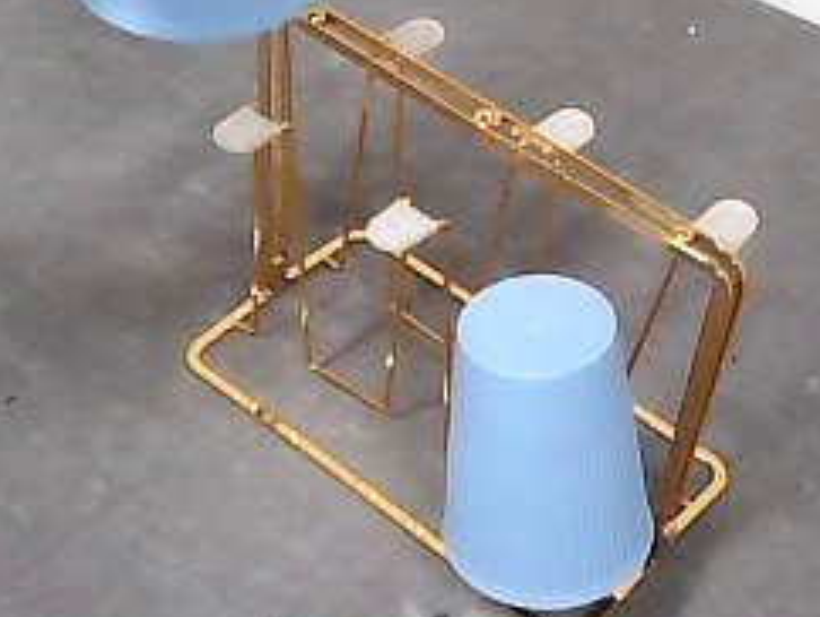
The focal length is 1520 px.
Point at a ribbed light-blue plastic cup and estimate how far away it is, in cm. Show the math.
Location: (547, 496)
Edge pixels: (547, 276), (547, 608)
Size in the image = 608 - 276 = 332 px
Actual size: about 12.7 cm
Distance = focal length * actual size / size in the image = 1520 * 12.7 / 332 = 58.1 cm
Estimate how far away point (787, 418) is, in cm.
70.3
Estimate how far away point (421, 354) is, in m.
0.714
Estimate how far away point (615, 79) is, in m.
0.863
